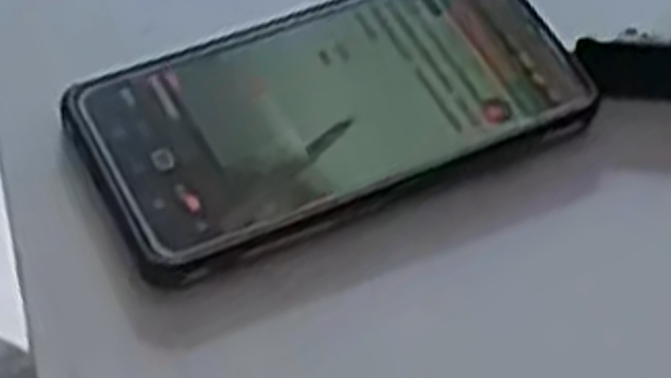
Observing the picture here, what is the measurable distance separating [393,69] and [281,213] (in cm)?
6.9

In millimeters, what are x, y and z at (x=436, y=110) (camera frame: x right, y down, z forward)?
(34, -26, 451)

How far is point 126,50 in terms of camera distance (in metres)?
0.444

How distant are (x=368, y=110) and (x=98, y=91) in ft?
0.291

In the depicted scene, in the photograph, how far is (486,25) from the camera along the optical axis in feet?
1.548

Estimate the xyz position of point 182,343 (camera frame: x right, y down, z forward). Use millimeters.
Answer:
(-46, 46, 401)

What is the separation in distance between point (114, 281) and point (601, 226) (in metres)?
0.160

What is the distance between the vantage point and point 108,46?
44.2cm

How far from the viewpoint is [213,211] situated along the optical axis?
421mm

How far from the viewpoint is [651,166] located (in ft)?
1.512

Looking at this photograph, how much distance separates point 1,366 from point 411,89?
218 millimetres

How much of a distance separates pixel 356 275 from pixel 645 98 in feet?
0.426

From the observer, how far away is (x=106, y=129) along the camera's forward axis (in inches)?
16.89

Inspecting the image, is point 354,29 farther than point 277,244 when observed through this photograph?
Yes

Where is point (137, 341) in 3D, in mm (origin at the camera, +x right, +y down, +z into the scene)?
(-59, 45, 396)

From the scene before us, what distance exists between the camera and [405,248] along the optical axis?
42.9 cm

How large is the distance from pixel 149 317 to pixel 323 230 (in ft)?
0.205

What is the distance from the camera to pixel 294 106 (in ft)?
1.450

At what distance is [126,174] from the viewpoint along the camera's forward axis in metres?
0.424

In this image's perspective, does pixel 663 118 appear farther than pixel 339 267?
Yes
